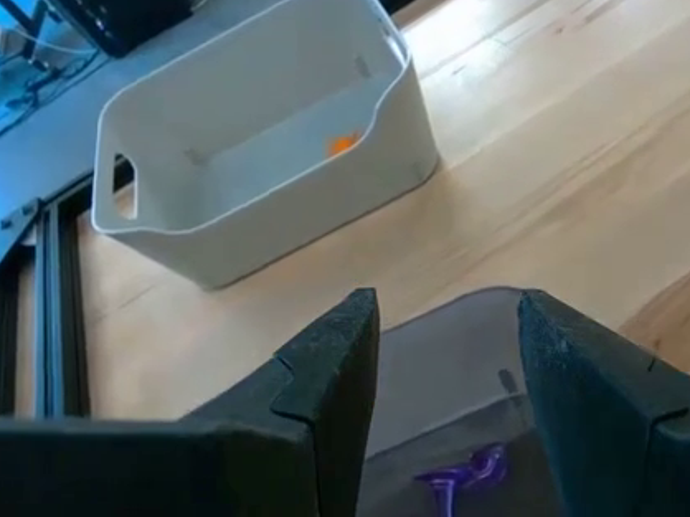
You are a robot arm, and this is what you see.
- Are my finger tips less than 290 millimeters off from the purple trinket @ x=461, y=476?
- yes
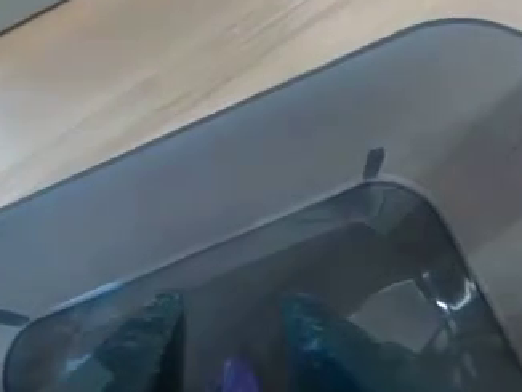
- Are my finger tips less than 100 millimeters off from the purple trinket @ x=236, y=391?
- yes
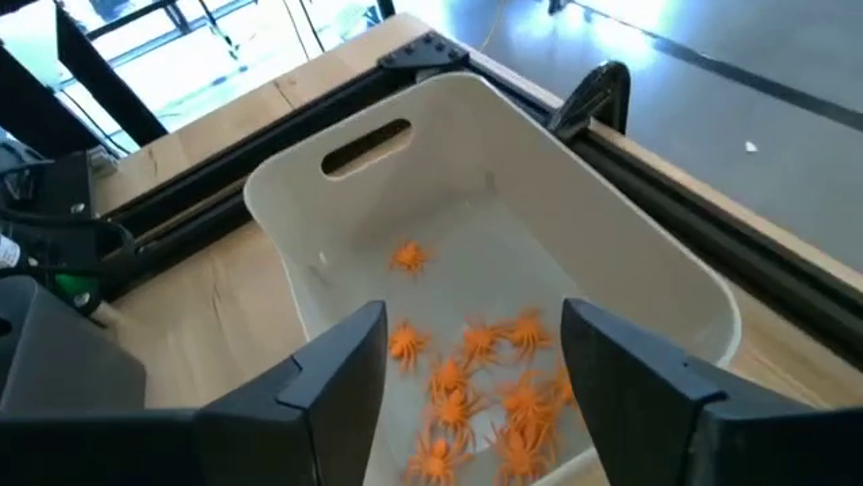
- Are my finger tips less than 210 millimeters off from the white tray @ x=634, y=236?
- yes
